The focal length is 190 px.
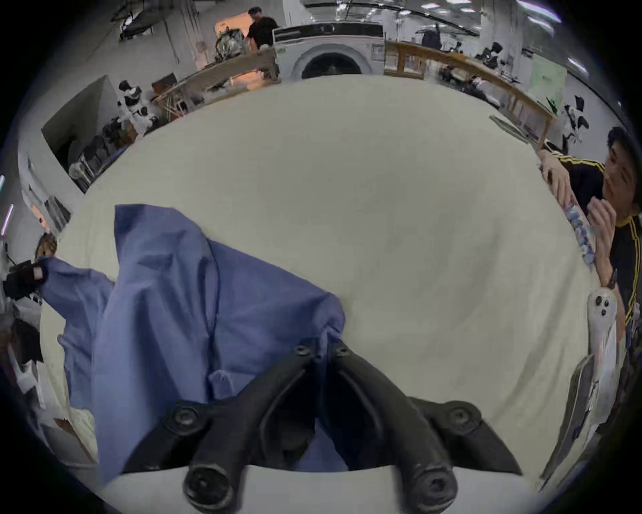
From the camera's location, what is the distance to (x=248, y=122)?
0.939 feet

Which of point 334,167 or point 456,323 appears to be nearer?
point 456,323

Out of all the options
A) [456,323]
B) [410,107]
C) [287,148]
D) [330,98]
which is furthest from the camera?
[330,98]

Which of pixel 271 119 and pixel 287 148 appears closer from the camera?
pixel 287 148

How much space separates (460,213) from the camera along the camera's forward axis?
151mm

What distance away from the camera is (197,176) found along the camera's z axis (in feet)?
0.713

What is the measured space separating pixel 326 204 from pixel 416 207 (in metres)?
0.082

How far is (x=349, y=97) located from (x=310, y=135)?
0.202 m

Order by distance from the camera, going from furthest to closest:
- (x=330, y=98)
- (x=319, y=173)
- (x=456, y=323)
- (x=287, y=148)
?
(x=330, y=98) → (x=287, y=148) → (x=319, y=173) → (x=456, y=323)

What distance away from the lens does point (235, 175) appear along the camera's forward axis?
0.201m

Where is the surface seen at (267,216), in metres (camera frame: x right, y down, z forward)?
(-0.048, -0.037, 0.165)

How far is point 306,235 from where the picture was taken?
155 millimetres

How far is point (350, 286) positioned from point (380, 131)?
0.727ft

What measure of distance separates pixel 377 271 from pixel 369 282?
1.1 cm

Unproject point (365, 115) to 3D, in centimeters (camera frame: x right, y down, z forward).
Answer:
(7.2, -23.0, 24.8)

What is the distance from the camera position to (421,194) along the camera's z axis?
0.525ft

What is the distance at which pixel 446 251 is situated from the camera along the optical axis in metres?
0.142

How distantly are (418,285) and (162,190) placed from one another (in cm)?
36.5

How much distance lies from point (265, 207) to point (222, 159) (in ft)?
0.464

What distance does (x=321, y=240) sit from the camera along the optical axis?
0.501 ft

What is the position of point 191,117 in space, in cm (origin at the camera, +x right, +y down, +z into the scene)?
(-46.9, -50.7, 45.5)

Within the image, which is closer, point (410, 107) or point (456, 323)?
point (456, 323)

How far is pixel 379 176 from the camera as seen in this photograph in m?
0.173
